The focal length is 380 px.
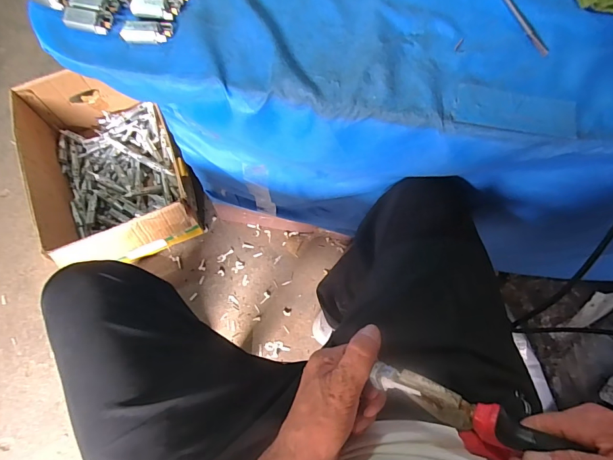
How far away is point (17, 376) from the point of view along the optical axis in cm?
85.8

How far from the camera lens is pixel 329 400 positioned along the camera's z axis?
28.0 centimetres

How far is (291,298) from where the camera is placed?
3.083 feet

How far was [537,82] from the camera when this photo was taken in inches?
14.74

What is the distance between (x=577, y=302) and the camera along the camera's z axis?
806 mm

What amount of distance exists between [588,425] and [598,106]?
29.0cm

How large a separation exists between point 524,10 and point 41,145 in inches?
38.83

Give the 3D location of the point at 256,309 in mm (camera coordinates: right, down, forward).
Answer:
(-122, 192, 931)

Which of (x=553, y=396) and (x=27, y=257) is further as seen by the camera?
(x=27, y=257)

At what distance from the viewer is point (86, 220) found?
0.935 m

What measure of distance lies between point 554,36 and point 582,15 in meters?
0.045

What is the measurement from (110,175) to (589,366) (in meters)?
1.178

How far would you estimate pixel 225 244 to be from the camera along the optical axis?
987 mm

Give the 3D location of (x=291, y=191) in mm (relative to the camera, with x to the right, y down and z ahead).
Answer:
(-27, -67, 668)

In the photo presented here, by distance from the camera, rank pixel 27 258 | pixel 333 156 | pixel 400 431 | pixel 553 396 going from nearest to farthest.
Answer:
pixel 400 431 → pixel 333 156 → pixel 553 396 → pixel 27 258

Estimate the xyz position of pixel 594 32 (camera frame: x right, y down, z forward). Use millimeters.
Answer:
(296, -203, 394)

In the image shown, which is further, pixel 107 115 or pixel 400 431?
pixel 107 115

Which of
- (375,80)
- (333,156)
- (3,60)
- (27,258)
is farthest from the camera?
(3,60)

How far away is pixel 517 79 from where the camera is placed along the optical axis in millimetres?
375

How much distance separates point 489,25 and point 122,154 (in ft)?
2.997

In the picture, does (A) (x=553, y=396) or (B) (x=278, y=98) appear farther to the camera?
(A) (x=553, y=396)

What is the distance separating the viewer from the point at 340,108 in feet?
1.203

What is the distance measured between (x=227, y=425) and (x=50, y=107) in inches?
36.95
